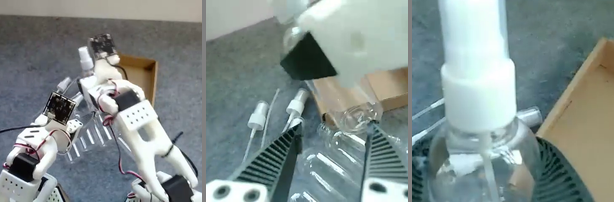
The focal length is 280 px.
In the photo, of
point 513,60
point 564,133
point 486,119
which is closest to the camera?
point 486,119

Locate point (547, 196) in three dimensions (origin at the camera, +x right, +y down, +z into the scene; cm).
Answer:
(1.1, 3.1, 9.1)

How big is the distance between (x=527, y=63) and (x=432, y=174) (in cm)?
20.4

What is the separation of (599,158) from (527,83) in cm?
9.6

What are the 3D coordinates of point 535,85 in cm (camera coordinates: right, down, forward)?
(2.3, -1.5, 27.9)

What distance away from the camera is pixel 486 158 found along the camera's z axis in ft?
0.329

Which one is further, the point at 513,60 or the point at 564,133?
the point at 513,60

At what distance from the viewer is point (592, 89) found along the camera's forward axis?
273mm

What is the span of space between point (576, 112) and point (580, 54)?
0.064m

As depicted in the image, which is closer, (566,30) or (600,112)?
(600,112)

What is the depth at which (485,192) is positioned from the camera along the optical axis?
0.103 metres

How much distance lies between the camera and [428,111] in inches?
10.74

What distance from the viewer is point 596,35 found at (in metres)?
0.297

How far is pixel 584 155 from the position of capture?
252 mm

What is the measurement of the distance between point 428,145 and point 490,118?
0.031 m

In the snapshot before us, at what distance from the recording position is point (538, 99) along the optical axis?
0.274 meters

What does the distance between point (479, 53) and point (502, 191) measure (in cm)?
5.2

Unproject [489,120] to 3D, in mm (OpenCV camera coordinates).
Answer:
(-8, 7, 95)

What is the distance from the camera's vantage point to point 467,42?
8.4 cm

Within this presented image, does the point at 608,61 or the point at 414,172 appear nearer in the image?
the point at 414,172

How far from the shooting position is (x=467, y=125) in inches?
3.77

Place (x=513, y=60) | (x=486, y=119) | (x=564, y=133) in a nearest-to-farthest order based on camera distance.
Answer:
(x=486, y=119), (x=564, y=133), (x=513, y=60)

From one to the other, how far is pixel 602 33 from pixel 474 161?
243 millimetres
